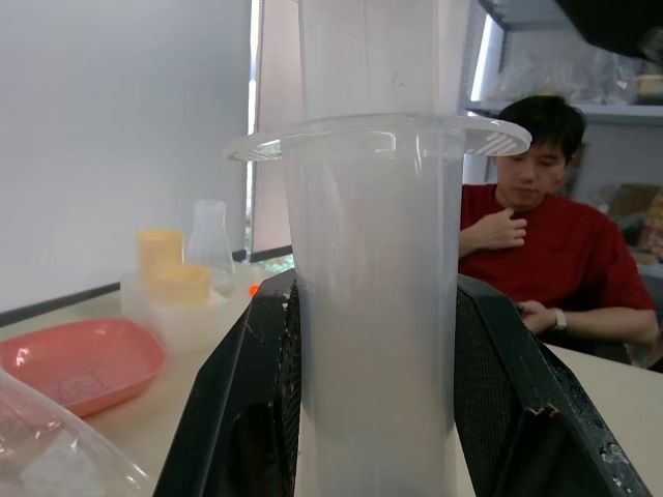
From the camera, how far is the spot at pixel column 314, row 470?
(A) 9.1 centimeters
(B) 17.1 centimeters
(A) 9.1 centimeters
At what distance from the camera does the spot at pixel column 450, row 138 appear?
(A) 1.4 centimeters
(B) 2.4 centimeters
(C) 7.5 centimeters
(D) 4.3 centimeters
(C) 7.5 centimeters
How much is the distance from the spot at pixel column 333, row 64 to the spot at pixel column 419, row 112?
1.9 centimeters
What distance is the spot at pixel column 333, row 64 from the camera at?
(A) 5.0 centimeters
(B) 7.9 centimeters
(B) 7.9 centimeters
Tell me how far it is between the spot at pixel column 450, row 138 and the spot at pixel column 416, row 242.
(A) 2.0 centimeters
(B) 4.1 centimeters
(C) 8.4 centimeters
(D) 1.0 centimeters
(A) 2.0 centimeters
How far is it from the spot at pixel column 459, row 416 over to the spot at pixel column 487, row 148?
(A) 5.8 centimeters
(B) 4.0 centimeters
(A) 5.8 centimeters
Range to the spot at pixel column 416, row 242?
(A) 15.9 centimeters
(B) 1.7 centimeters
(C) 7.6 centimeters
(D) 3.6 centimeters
(C) 7.6 centimeters
